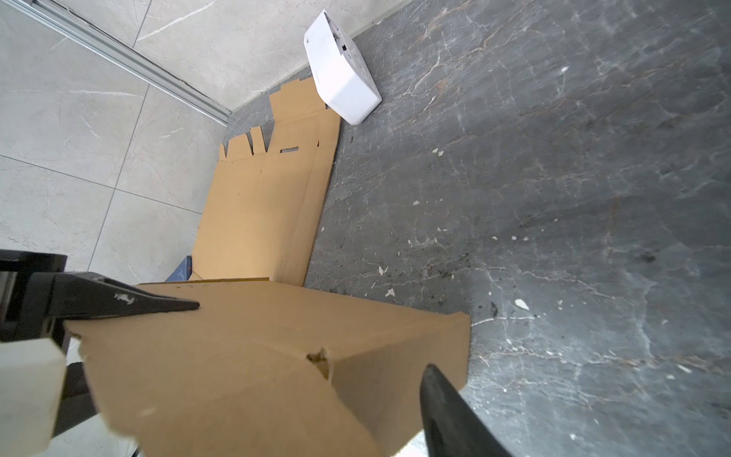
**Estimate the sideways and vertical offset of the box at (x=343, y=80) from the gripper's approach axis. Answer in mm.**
left by 2, up by 98

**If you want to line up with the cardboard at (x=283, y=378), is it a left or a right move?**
left

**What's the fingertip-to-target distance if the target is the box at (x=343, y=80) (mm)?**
278

